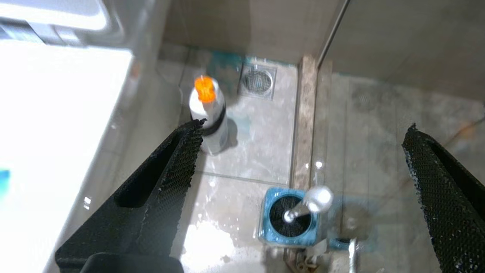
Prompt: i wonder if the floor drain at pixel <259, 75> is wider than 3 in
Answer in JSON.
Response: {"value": true}

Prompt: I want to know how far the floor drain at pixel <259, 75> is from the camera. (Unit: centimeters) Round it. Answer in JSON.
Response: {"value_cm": 80}

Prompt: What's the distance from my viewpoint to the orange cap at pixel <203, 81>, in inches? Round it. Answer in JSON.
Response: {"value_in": 19}

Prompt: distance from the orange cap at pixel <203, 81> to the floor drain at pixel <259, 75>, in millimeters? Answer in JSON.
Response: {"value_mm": 343}

